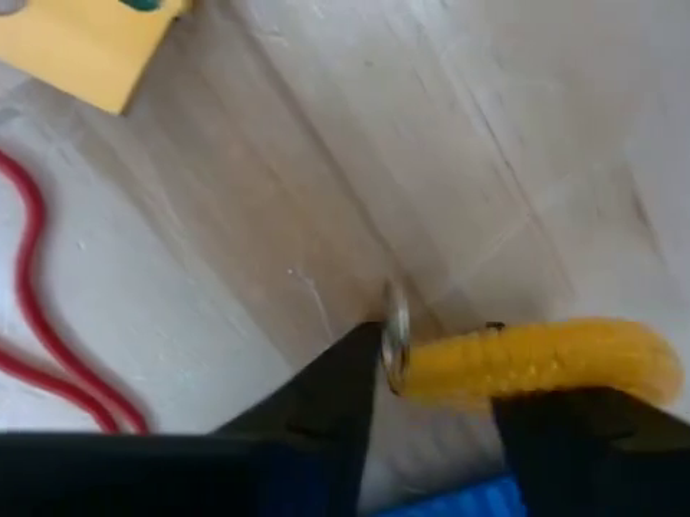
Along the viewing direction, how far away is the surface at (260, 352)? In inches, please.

4.1

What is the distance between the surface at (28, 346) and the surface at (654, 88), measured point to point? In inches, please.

5.4

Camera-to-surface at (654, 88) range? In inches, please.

3.4

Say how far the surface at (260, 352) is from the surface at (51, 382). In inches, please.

1.8

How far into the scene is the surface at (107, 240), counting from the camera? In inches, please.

3.8

